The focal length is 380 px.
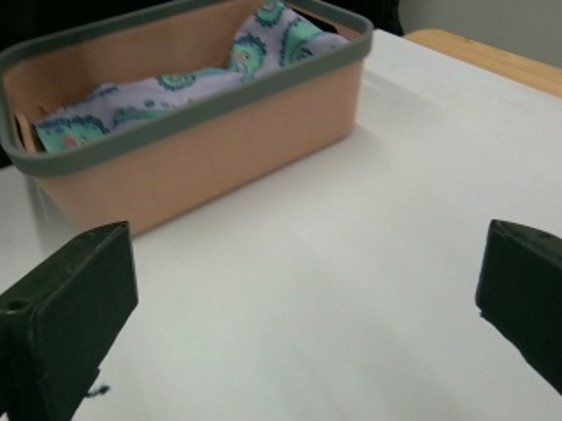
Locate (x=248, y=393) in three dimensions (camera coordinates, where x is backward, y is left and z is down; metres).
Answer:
(-0.191, 0.016, 0.092)

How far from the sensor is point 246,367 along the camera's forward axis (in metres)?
0.201

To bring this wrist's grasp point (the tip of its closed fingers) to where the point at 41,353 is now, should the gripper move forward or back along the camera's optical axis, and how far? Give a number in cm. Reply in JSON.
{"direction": "back", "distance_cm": 5.4}

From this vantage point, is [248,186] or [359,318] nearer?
[359,318]

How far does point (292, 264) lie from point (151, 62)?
0.856 feet

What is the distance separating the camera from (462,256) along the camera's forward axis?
0.240 metres

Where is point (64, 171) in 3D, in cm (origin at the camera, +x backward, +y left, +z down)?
(-20.8, 12.0, -2.2)

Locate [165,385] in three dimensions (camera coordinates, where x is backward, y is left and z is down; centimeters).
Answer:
(-19.7, 6.0, 9.1)

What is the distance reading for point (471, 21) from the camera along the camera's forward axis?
145.2 cm

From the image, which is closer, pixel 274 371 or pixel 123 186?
pixel 274 371

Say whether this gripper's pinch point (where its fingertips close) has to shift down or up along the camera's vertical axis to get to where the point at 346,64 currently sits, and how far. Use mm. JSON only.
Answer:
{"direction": "up", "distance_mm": 112}

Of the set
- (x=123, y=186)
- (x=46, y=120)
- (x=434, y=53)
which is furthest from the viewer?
(x=434, y=53)

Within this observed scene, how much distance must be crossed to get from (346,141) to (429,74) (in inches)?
5.84

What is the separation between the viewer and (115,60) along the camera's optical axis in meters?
0.356

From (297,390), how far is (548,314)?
0.142 meters

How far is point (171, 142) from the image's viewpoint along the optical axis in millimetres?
235

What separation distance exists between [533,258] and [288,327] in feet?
0.510

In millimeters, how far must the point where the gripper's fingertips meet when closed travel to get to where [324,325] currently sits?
119

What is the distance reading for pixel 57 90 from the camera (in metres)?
0.341

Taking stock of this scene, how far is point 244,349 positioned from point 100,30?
1.013 feet

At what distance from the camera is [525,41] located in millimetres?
1319

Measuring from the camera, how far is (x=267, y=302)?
0.227m

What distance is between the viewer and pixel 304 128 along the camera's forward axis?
29.7 centimetres

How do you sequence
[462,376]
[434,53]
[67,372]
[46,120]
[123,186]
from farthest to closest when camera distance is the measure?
1. [434,53]
2. [46,120]
3. [123,186]
4. [462,376]
5. [67,372]

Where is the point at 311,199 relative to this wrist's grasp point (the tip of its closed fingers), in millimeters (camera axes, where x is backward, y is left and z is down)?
(-175, -17, -15)

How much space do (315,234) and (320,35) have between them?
17.5 centimetres

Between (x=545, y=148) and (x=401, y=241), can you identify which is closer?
(x=401, y=241)
